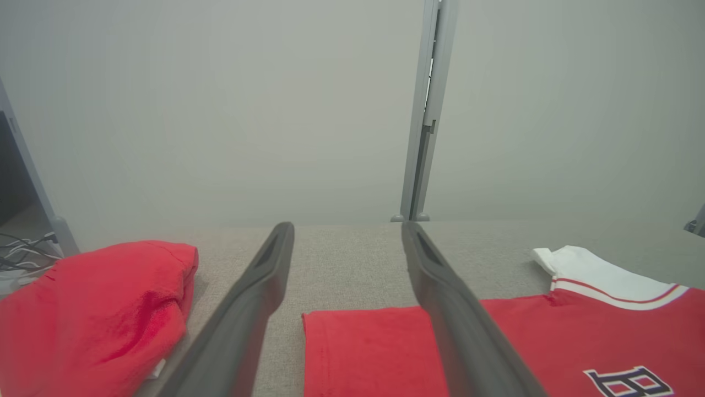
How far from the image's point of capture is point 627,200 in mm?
791

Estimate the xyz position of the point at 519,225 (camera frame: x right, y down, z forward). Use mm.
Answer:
(288, 57, 465)

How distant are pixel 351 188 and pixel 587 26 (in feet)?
2.22

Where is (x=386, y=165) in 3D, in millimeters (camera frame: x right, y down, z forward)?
(90, -69, 706)

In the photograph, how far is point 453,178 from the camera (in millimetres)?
748

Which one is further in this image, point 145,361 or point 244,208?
point 244,208

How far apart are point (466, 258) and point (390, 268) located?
104 millimetres

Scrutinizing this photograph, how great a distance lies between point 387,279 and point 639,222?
583 millimetres

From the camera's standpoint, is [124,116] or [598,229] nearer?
[598,229]

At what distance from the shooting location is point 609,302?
28.5 centimetres

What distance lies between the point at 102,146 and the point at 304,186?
1.547ft

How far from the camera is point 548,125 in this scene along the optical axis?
2.270 feet

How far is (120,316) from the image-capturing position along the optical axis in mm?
203

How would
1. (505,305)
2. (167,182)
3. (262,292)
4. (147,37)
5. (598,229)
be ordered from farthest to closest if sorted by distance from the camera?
(167,182) > (147,37) > (598,229) > (505,305) > (262,292)

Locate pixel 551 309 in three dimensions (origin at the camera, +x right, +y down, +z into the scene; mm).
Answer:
(203, 119, 272)

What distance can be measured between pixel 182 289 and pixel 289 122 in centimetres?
45.9

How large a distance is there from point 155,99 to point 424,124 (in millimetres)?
621

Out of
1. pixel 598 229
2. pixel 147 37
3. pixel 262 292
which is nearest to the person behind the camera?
pixel 262 292

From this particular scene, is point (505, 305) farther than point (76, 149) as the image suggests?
No

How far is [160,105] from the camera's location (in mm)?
589

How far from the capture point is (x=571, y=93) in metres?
0.66

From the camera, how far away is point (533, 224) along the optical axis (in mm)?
470

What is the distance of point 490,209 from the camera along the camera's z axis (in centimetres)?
79.1
